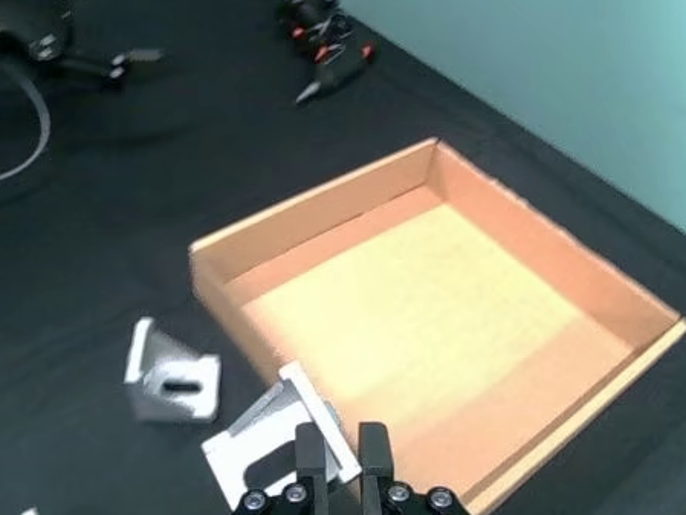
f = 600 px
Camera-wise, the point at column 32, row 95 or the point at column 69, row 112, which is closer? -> The point at column 32, row 95.
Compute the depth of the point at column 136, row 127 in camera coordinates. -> Approx. 47cm.
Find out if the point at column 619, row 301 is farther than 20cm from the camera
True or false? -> True.
